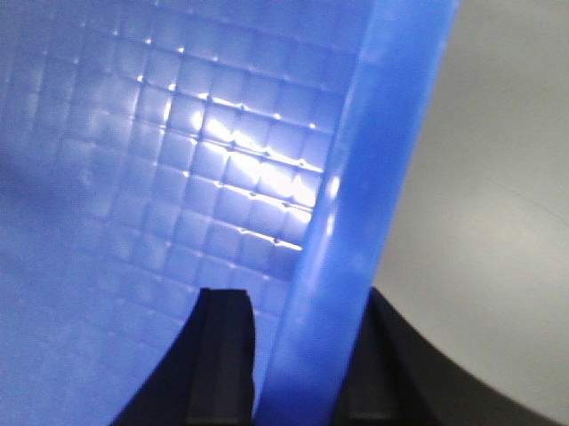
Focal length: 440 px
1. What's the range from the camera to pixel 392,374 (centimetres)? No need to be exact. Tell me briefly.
About 8 centimeters.
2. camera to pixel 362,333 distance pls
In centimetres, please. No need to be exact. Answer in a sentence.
It's 9 centimeters away.
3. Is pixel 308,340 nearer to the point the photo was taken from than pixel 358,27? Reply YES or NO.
YES.
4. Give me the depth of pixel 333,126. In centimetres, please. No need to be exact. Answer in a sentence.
It's about 24 centimeters away.
